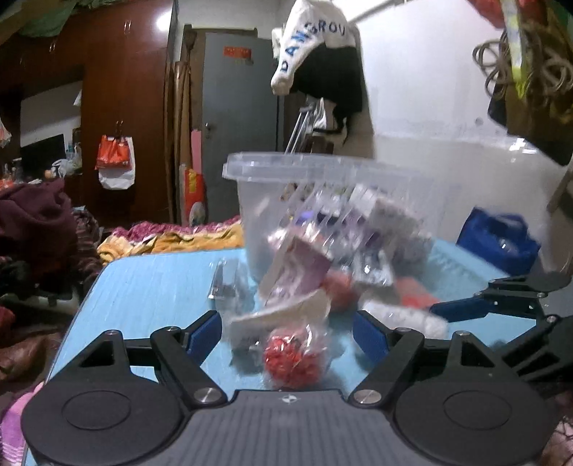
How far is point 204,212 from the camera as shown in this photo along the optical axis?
100.14 inches

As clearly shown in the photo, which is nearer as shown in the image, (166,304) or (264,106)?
(166,304)

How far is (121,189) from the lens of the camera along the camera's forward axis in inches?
75.49

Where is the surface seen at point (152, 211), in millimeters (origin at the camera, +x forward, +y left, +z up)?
(2132, 1161, 206)

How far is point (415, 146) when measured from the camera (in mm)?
976

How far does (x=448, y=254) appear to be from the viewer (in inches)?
15.82

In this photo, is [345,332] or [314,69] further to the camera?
[314,69]

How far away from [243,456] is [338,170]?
0.766 feet

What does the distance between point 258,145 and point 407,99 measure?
185.0 centimetres

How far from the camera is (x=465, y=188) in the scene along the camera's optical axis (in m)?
0.77

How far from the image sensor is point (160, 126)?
1.95m

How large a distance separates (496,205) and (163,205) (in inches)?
90.07

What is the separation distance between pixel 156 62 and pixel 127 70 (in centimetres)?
25.7

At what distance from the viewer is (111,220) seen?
6.584 feet

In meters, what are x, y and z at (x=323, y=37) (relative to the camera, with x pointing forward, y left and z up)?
(1.075, -0.181, 0.978)

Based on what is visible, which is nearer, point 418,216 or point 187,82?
point 418,216

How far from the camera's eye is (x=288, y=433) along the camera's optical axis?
0.149 feet

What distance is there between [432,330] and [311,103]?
178.8 centimetres

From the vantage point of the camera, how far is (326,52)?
1.11 m

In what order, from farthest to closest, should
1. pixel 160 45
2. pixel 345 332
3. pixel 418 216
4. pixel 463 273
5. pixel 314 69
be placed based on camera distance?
pixel 160 45
pixel 314 69
pixel 463 273
pixel 418 216
pixel 345 332

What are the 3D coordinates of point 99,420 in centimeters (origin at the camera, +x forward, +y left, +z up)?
(3.9, 4.3, -4.2)

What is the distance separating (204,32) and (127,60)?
2.968 feet

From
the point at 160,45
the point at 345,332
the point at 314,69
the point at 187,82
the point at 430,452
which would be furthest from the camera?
the point at 187,82
